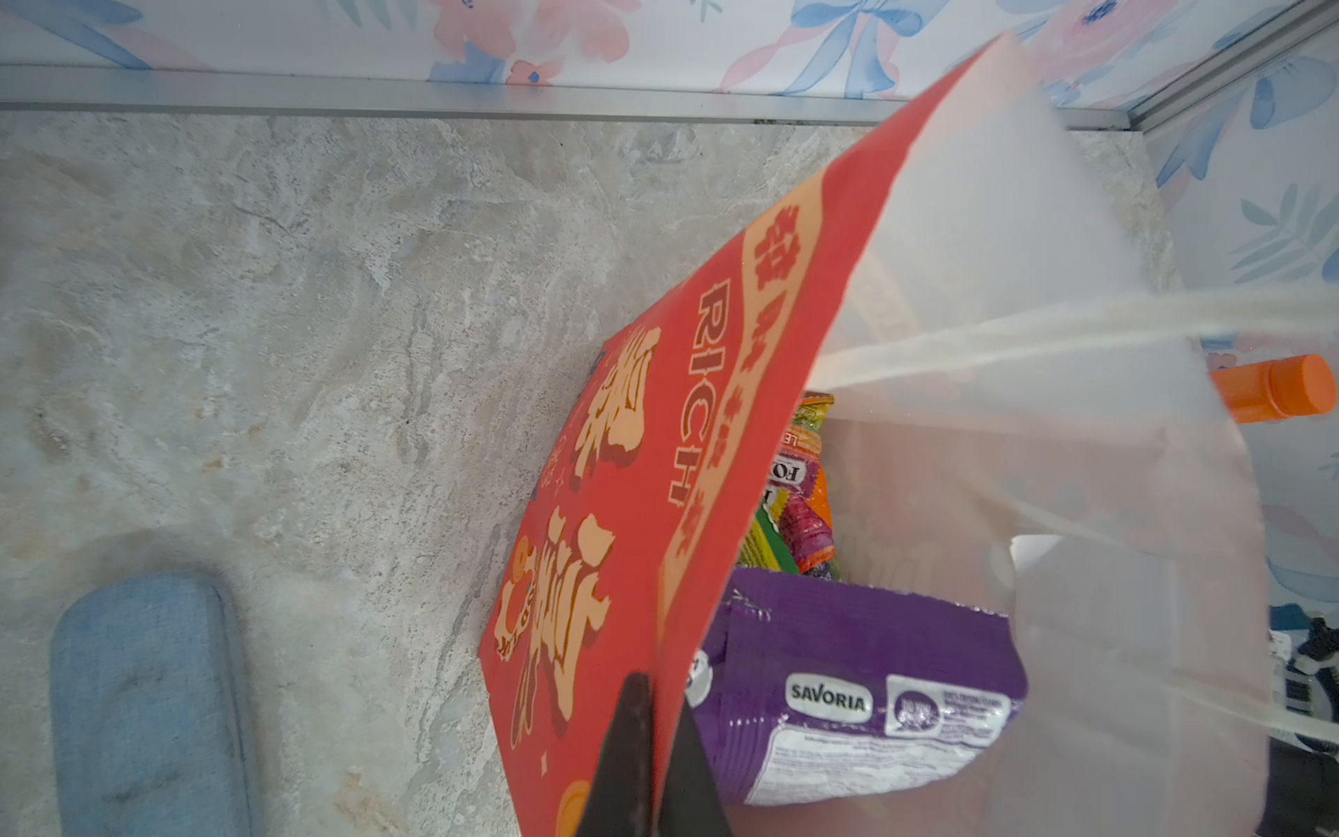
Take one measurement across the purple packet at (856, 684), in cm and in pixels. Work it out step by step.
Actual span: about 6.2 cm
Opposite edges: (841, 798), (870, 588)
Apparent span = sqrt((870 - 841)^2 + (798 - 588)^2) = 212 px
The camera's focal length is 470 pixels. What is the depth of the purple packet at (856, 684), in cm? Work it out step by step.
Depth = focal length * actual span / apparent span = 470 * 6.2 / 212 = 13.7 cm
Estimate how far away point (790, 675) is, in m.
0.131
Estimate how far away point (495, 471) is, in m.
0.307
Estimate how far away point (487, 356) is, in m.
0.314
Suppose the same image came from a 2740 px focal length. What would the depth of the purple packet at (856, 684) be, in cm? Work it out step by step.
Depth = focal length * actual span / apparent span = 2740 * 6.2 / 212 = 80.1 cm
